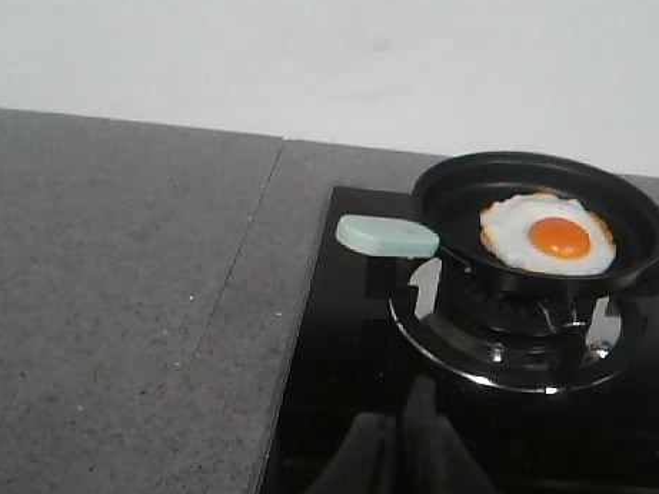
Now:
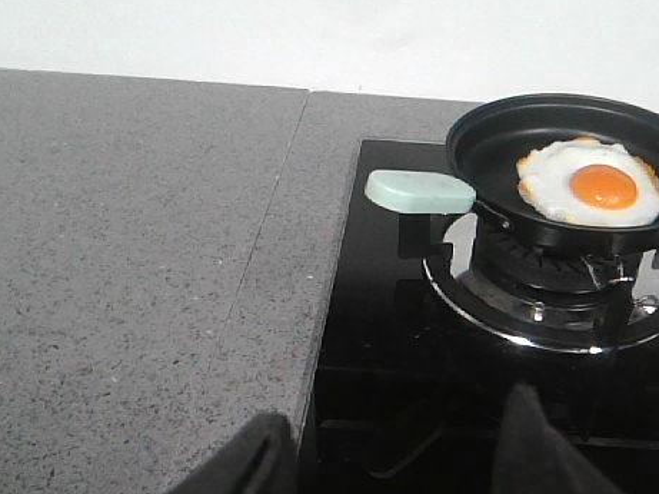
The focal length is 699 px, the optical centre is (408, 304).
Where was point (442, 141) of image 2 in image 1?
[410, 190]
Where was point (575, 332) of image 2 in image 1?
[532, 373]
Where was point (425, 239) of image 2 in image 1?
[391, 282]
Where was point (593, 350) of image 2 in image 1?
[549, 390]
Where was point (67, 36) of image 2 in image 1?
[49, 77]
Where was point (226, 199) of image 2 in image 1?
[199, 238]
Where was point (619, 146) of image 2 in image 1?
[575, 202]
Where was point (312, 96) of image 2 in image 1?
[286, 144]
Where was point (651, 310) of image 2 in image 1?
[603, 354]
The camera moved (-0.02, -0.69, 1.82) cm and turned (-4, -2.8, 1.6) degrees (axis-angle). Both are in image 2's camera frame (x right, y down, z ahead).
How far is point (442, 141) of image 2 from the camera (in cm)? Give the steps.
Same point in image 1: (410, 190)
Lens distortion: small
Without the rotation = (410, 190) rotated by (4, 2.8, -1.6) degrees = (441, 139)
Disparity in y = 139 − 141 = -2 px, too small to triangulate
Depth ≈ 62.6 cm
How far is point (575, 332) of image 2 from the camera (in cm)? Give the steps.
Same point in image 1: (532, 373)
Lens distortion: small
Without the rotation = (532, 373) rotated by (4, 2.8, -1.6) degrees = (568, 320)
Disparity in y = 320 − 332 = -12 px
Pixels from centre = 320 − 304 = 16 px
Depth = (focal length × move down − pixels from centre × move ahead) ÷ disparity = (699 × (-0.69) − 16 × 1.82) ÷ (-12) = (-482.31 − 29.12) ÷ (-12) = -511.43 ÷ (-12) = 42.6 cm
